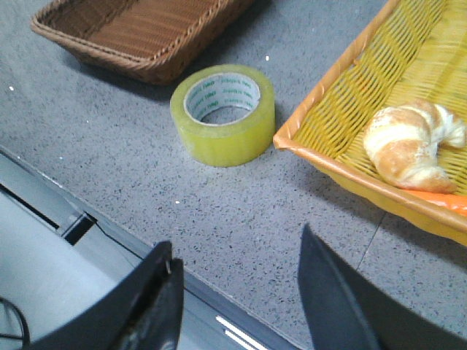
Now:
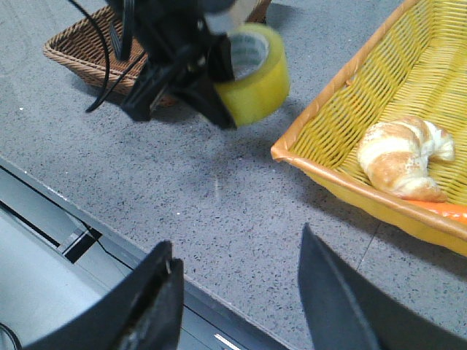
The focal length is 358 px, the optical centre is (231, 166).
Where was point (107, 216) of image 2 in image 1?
[104, 205]
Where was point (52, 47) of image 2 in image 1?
[39, 20]
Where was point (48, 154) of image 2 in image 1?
[41, 138]
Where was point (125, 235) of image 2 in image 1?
[123, 225]
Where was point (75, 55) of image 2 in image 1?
[64, 30]
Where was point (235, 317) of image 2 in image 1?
[236, 310]
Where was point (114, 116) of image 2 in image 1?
[108, 96]
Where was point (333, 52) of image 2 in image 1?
[338, 25]
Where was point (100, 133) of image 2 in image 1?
[94, 115]
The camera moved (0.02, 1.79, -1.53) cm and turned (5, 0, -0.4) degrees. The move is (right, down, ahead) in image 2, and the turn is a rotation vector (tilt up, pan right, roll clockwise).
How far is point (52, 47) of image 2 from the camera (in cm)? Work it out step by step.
In image 1: (39, 20)
Lens distortion: small
Corrected for the turn = (39, 20) rotated by (-5, 0, 0.4) degrees = (46, 54)
Parallax in y = 54 - 47 = 7 px, too small to triangulate
Estimated depth ≈ 52.8 cm
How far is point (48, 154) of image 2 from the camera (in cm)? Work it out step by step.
In image 1: (41, 138)
Lens distortion: small
Corrected for the turn = (41, 138) rotated by (-5, 0, 0.4) degrees = (42, 168)
Parallax in y = 168 - 154 = 14 px
Pixels from centre = 168 - 166 = 2 px
Depth = (focal length · move down - pixels from centre · move ahead) / parallax = (358 · 1.79 - 2 · (-1.53)) / 14 = (640.82 - (-3.06)) / 14 = 643.88 / 14 = 46.0 cm
